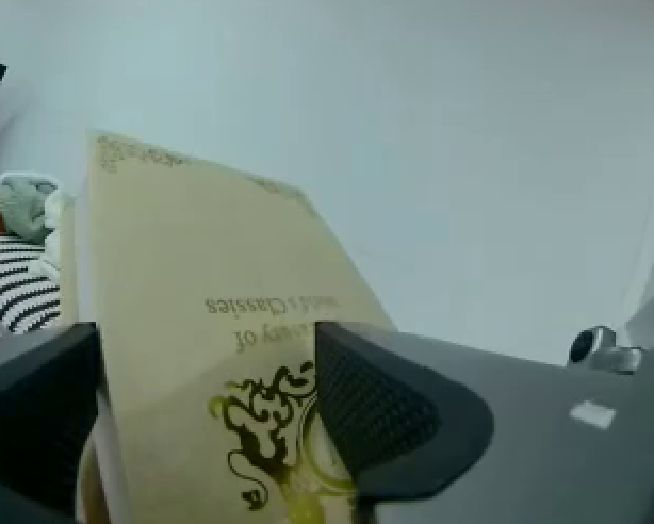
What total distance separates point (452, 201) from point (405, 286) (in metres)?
0.334

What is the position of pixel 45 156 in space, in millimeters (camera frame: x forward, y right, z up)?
(1330, -1621, 548)

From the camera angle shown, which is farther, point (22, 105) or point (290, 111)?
point (22, 105)

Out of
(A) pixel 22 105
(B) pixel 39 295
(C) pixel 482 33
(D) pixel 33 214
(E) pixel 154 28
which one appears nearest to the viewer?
(B) pixel 39 295

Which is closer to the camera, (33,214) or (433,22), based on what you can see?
(33,214)

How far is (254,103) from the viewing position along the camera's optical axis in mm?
1195

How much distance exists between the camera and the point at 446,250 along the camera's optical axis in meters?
1.186

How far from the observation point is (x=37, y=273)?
0.807m

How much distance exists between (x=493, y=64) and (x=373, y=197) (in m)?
0.689

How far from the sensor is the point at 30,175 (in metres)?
0.940

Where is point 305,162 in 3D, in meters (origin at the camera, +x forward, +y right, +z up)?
(1.201, -0.069, 0.371)

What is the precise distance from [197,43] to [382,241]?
121.2 cm

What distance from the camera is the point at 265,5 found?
1.145 metres

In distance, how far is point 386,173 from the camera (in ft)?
3.867

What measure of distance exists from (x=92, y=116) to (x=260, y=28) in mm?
1035

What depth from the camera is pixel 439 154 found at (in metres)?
1.155

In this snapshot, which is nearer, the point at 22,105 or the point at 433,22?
the point at 433,22

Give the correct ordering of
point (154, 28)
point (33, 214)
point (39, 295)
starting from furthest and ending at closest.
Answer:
point (154, 28) > point (33, 214) > point (39, 295)

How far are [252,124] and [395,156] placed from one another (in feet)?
1.878

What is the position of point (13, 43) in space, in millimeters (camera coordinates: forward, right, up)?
(1283, -2332, 1607)

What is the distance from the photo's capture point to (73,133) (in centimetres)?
129.8

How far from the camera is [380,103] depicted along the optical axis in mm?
1154

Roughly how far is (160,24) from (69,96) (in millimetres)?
739
